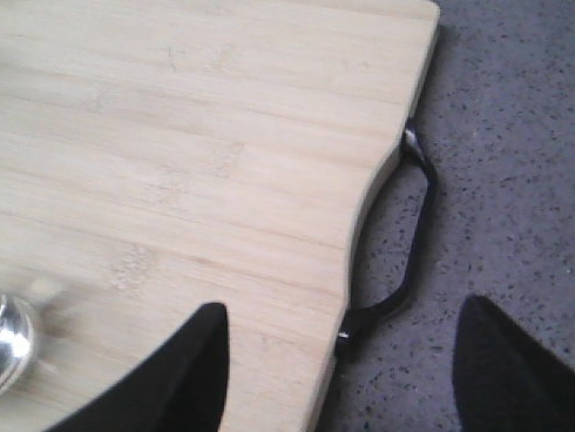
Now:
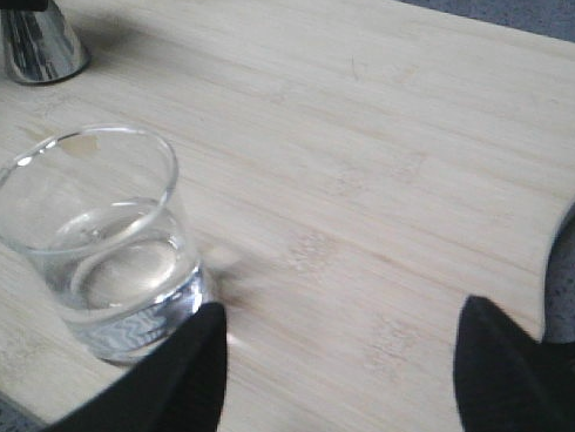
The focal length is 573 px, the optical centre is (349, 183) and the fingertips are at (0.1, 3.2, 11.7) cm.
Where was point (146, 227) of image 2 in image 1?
out of view
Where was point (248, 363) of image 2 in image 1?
[73, 391]
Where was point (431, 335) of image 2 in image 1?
[244, 328]
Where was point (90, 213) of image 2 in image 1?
out of view
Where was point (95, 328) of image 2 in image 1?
out of view
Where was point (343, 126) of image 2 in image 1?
[161, 126]
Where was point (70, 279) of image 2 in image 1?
out of view
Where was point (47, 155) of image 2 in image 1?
out of view
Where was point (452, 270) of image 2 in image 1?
[267, 260]
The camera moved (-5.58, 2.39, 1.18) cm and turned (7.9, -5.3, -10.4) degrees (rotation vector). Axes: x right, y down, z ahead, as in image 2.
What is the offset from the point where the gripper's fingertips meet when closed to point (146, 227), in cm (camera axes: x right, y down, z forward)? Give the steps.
Same point in image 1: out of view, so can't triangulate
Estimated depth ≈ 14.8 cm
Right of the camera = (x - centre x) * depth / focal length = (146 - 349) * 14.8 / 573 = -5.2 cm
Down from the camera = (y - centre y) * depth / focal length = (227 - 183) * 14.8 / 573 = 1.1 cm
Offset = (right, down, depth) - fingertips = (-5.2, 1.1, 14.8) - (0.1, 3.2, 11.7) = (-5.3, -2.1, 3.1) cm
Between the fingers? no
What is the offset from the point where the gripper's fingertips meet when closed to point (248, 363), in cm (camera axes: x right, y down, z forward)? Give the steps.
Same point in image 1: (73, 391)
Lens distortion: small
Corrected for the turn = (73, 391) rotated by (-7.9, 5.3, 10.4) degrees = (83, 423)
Shift in x = 83 - 248 = -165 px
Pixels from centre = 83 - 349 = -266 px
Depth = (focal length * move right - pixels from centre * move ahead) / shift = (573 * (-5.58) - (-266) * 1.18) / (-165) = (-3197.34 - (-313.88)) / (-165) = -2883.46 / (-165) = 17.5 cm
Right of the camera = (x - centre x) * depth / focal length = (248 - 349) * 17.5 / 573 = -3.1 cm
Down from the camera = (y - centre y) * depth / focal length = (363 - 183) * 17.5 / 573 = 5.5 cm
Offset = (right, down, depth) - fingertips = (-3.1, 5.5, 17.5) - (0.1, 3.2, 11.7) = (-3.2, 2.3, 5.8) cm
Between the fingers? no
